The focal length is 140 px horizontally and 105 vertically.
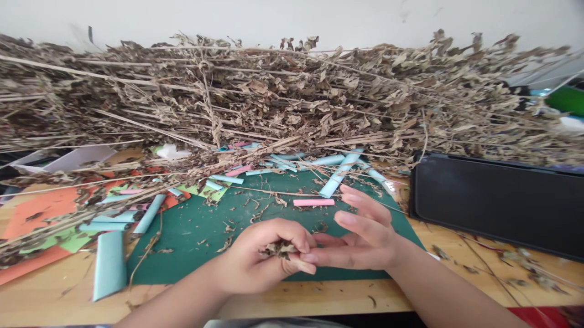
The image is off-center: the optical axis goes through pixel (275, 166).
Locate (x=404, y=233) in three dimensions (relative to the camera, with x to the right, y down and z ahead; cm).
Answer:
(20.9, 14.5, 23.5)

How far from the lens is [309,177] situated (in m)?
0.315

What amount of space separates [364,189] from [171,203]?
385mm

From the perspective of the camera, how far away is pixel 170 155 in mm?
342

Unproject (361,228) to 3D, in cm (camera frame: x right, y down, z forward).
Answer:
(5.8, 5.6, 9.8)

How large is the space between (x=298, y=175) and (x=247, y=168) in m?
0.114

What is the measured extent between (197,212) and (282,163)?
0.209 meters

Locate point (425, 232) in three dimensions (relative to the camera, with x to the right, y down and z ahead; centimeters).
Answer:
(24.6, 14.6, 23.8)

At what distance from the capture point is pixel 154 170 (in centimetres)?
33.1

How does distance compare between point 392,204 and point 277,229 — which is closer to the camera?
point 277,229

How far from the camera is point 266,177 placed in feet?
1.051

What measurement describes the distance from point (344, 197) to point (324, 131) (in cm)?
19.8

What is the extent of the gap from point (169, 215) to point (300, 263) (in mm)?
274

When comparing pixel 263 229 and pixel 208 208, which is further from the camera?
pixel 208 208

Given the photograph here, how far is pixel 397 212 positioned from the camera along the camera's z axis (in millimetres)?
259

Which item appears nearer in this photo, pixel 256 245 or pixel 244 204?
pixel 256 245

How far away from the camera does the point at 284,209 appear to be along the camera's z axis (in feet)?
0.872

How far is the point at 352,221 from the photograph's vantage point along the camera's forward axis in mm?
98

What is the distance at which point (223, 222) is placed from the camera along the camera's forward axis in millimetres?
254

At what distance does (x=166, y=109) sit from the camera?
11.07 inches

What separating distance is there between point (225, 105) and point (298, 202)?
30.6 centimetres
